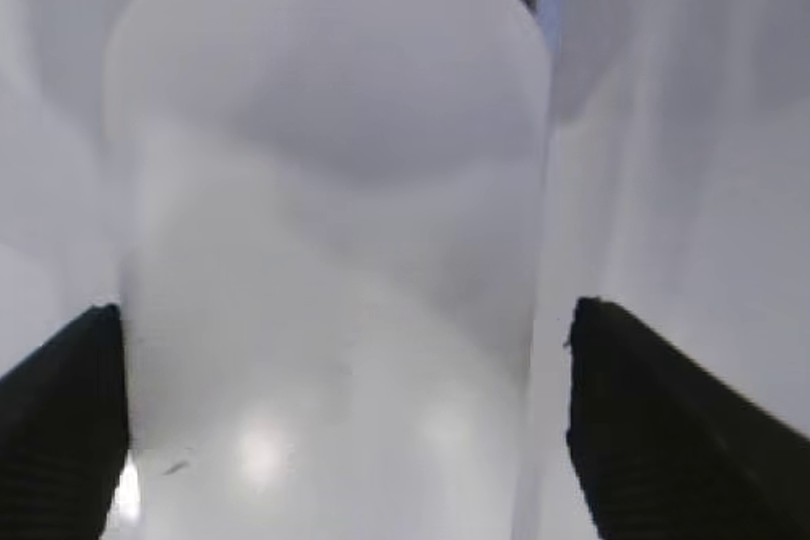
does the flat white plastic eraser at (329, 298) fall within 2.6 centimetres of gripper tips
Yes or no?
Yes.
